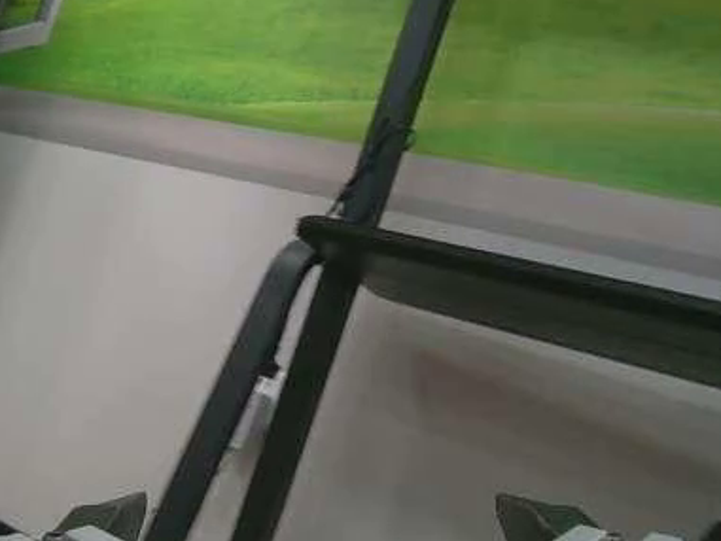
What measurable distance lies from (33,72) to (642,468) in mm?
1196

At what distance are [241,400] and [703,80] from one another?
678 mm

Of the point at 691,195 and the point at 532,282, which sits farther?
the point at 691,195

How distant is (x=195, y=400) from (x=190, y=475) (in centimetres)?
35.5

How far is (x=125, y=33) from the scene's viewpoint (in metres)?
1.290

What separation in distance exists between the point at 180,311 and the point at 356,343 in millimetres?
289

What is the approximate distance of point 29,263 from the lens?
1233 millimetres

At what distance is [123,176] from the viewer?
1213 millimetres

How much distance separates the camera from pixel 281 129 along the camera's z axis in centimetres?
113.6

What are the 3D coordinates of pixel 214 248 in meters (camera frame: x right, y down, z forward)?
(-0.223, -0.032, 1.120)

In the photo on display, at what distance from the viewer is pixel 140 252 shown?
116.2 cm

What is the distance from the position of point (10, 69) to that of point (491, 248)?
0.974 meters

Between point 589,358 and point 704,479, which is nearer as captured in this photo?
point 704,479

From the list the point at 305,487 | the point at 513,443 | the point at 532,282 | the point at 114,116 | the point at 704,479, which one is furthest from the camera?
the point at 114,116

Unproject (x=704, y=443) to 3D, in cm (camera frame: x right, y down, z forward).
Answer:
(38.2, 19.4, 84.8)

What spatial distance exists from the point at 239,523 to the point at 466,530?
0.278 metres

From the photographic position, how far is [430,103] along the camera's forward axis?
3.507ft

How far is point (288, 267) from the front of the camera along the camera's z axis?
793 mm

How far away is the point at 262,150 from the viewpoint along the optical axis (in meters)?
1.138

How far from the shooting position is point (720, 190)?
3.012ft

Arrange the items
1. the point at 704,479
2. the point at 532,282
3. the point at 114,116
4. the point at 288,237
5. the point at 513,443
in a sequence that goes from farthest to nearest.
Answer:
the point at 114,116 → the point at 288,237 → the point at 513,443 → the point at 704,479 → the point at 532,282

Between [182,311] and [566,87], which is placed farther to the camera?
[182,311]

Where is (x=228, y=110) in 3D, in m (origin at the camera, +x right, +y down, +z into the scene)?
(-0.210, -0.250, 1.178)
